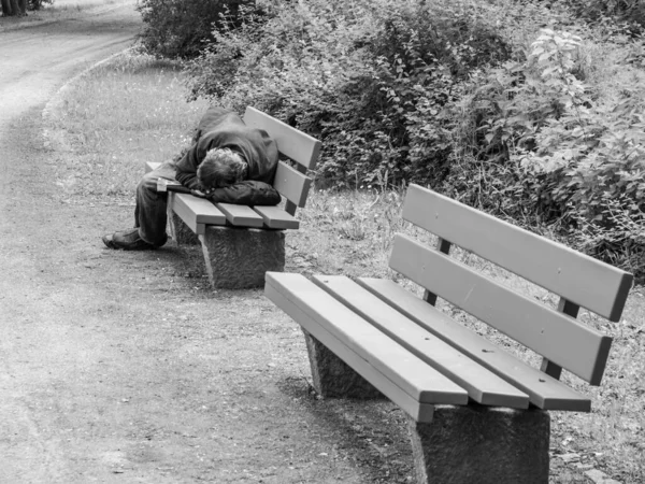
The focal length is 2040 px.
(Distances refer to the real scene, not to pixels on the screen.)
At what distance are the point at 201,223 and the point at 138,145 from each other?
11294 mm

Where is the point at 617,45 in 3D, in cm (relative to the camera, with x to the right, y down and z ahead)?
(284, -189, 1966)

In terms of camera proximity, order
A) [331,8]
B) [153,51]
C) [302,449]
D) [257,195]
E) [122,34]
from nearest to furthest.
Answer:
[302,449] → [257,195] → [331,8] → [153,51] → [122,34]

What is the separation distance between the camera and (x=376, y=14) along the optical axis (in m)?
20.6

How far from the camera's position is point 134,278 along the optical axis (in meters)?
13.6

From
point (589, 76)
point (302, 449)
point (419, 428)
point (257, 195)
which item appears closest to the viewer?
point (419, 428)

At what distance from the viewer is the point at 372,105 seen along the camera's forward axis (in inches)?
787

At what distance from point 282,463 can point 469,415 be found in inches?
48.2

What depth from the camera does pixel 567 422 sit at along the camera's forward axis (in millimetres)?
9103

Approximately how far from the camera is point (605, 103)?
15995 mm

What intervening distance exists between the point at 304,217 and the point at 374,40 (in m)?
3.82

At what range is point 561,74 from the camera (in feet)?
54.1

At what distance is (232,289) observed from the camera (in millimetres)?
13180

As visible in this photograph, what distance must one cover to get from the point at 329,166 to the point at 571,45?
12.0ft

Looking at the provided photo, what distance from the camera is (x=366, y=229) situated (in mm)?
15887

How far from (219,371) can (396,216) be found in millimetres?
6318

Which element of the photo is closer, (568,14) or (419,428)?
(419,428)

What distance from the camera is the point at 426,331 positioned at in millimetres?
8392

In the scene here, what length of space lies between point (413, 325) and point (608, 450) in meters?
0.96

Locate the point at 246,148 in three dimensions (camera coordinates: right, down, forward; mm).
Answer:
(-502, -616, 13512)

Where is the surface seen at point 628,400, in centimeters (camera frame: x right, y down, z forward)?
(143, 74, 955)

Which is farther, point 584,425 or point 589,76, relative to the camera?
point 589,76

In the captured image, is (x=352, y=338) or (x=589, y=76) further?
(x=589, y=76)
